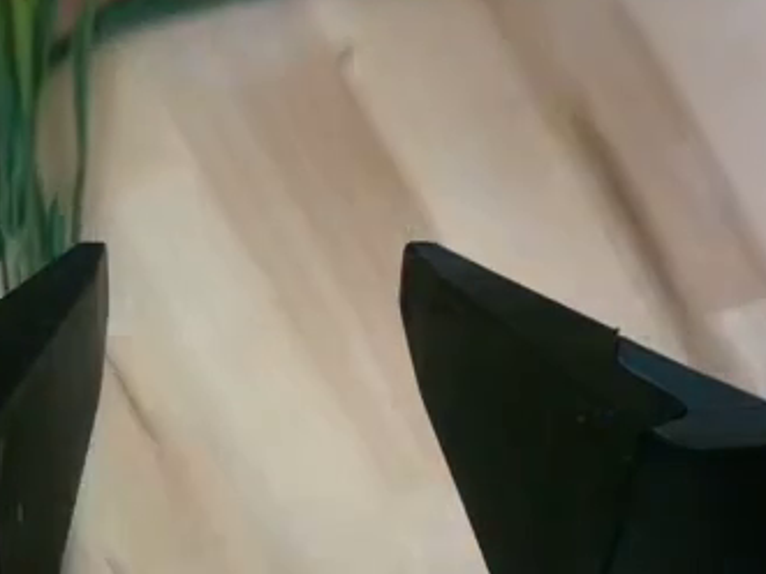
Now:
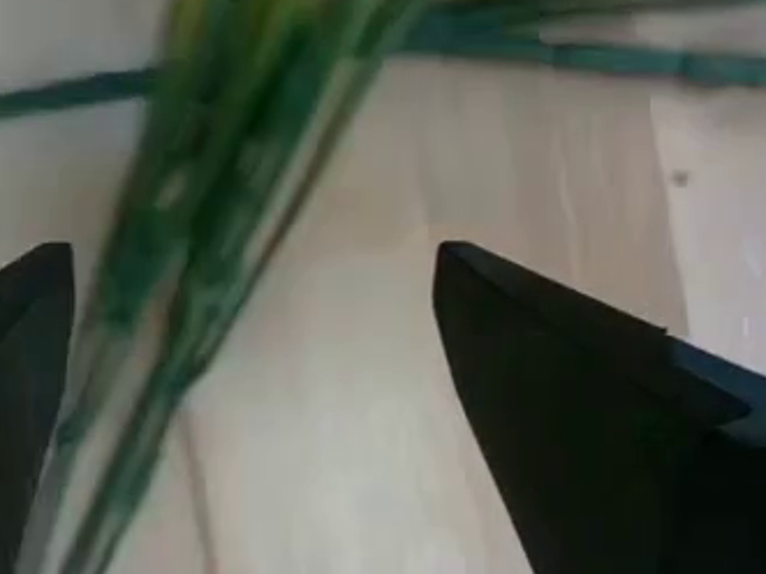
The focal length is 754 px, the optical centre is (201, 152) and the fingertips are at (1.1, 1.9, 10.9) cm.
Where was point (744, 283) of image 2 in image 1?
[426, 113]
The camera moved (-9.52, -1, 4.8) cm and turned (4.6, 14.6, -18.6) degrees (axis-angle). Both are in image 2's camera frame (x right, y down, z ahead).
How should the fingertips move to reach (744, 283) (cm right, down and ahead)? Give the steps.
Match in image 1: (426, 113)
Lens distortion: small
Corrected for the turn = (426, 113) rotated by (-4.6, -14.6, 18.6) degrees = (222, 214)
Shift in x = 222 - 744 = -522 px
Pixels from centre = 222 - 201 = 21 px
Depth = (focal length × move right - pixels from centre × move ahead) / shift = (754 × (-9.52) - 21 × 4.8) / (-522) = (-7178.08 - 100.8) / (-522) = -7278.88 / (-522) = 13.9 cm
Right of the camera ≈ 10.2 cm
Down from the camera ≈ 2.5 cm
Offset = (right, down, depth) - fingertips = (10.2, 2.5, 13.9) - (1.1, 1.9, 10.9) = (9.1, 0.6, 3.0) cm
Is that point where the fingertips would close? no
